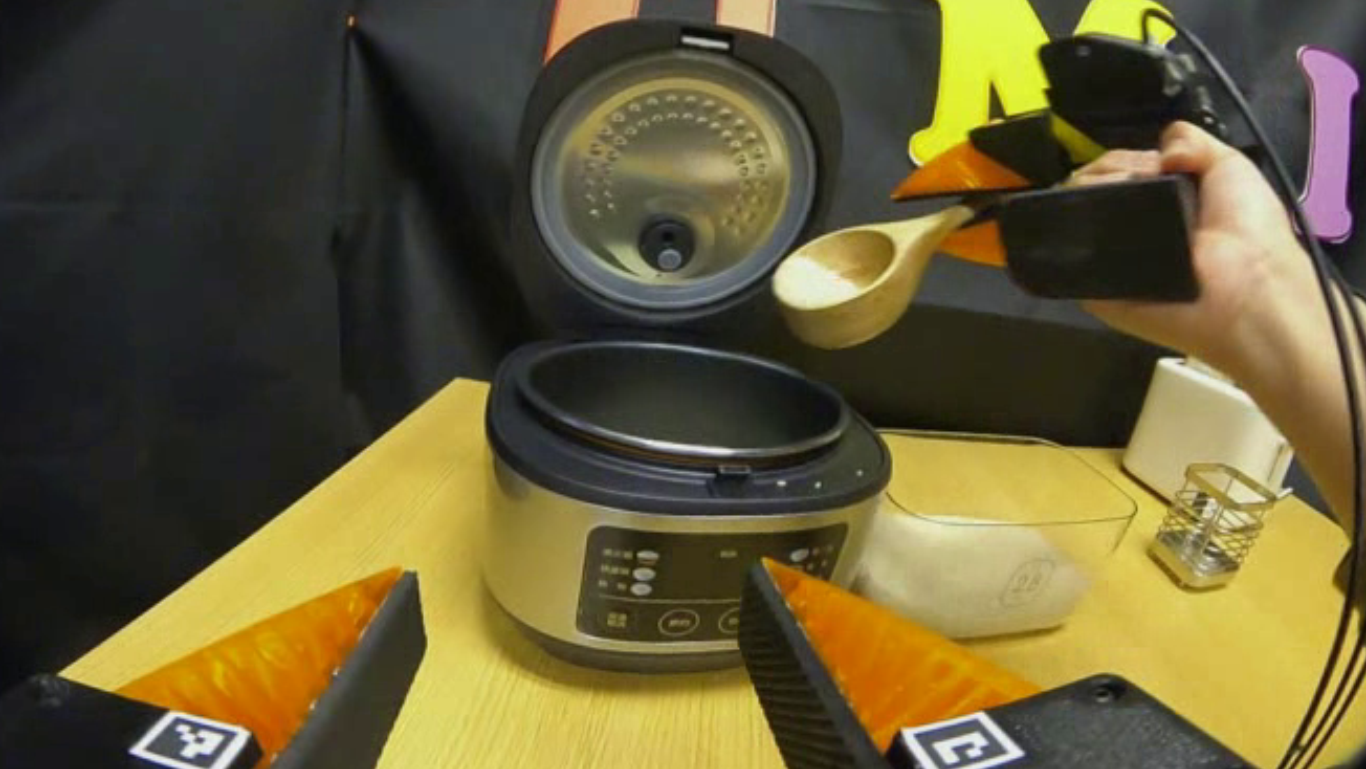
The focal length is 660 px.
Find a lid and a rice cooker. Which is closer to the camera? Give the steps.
Lid: pixel (684, 114), depth: about 38.1 cm
Rice cooker: pixel (694, 459), depth: about 26.2 cm
Compare the depths: 26.2 < 38.1
Answer: rice cooker
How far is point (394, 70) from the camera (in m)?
0.758
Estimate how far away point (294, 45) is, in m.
0.724
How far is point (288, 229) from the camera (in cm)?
77.2
